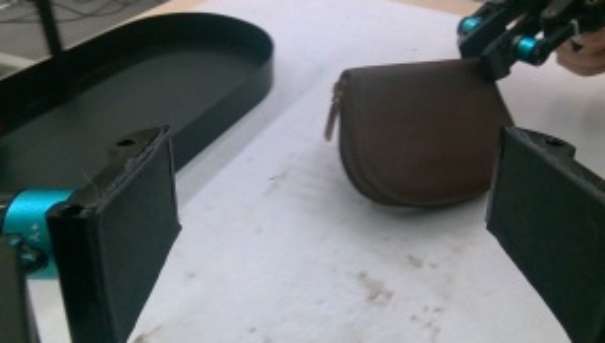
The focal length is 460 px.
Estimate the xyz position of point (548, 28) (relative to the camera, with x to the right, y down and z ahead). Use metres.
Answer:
(0.148, -0.086, 0.273)

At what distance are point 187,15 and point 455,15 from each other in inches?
12.31

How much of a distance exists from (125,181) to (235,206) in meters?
0.21

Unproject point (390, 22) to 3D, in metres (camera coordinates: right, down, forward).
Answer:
(0.099, -0.169, 0.515)

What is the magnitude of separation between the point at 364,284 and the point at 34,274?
0.619 feet

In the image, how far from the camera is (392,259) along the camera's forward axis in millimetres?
257

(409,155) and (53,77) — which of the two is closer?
(409,155)

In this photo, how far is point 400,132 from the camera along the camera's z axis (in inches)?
10.51

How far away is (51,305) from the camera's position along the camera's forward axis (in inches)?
8.88

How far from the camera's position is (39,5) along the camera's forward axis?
324 millimetres

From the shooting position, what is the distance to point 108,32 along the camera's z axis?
0.40 m

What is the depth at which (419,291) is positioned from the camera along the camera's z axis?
0.24 m

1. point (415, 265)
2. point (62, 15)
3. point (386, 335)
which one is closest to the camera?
point (386, 335)

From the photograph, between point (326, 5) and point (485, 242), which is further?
point (326, 5)

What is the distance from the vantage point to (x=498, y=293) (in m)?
0.24

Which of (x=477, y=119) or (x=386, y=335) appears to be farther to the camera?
(x=477, y=119)

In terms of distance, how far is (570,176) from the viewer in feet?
0.27

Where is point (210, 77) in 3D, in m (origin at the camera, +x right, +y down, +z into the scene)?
(-0.082, -0.084, 0.404)

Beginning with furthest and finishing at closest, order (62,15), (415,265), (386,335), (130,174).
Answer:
(62,15), (415,265), (386,335), (130,174)

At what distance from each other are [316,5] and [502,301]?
0.42m

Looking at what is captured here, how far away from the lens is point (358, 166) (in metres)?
0.26

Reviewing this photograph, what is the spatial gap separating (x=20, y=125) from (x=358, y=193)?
25.4cm

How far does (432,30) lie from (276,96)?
0.730 ft
